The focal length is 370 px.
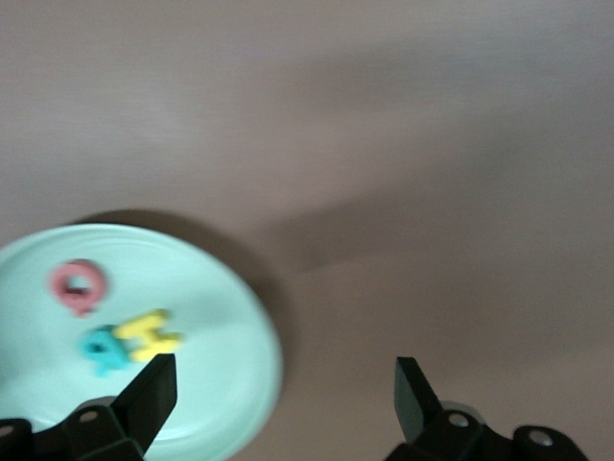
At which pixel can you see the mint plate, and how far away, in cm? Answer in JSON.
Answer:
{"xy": [230, 385], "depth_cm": 27.1}

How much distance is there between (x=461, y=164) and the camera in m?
0.238

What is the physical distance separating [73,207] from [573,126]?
320 mm

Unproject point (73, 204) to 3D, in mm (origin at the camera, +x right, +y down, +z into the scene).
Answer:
(-148, -19, 230)

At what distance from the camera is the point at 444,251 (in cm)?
25.6

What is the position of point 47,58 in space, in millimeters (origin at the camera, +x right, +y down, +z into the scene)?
(-145, -98, 204)

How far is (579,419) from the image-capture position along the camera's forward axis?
315mm

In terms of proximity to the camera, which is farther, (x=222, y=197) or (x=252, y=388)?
(x=252, y=388)

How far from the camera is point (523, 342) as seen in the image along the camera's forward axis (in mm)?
286

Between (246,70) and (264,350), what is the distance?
175mm

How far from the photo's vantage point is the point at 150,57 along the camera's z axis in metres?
0.207

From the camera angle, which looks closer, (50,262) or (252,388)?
(50,262)

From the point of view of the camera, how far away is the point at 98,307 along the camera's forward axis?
0.817 ft

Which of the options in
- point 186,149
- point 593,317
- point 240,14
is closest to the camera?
point 240,14

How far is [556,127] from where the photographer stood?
23.4 centimetres

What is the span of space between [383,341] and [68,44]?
0.895 ft

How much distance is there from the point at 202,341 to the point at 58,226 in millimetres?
120

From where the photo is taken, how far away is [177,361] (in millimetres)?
266
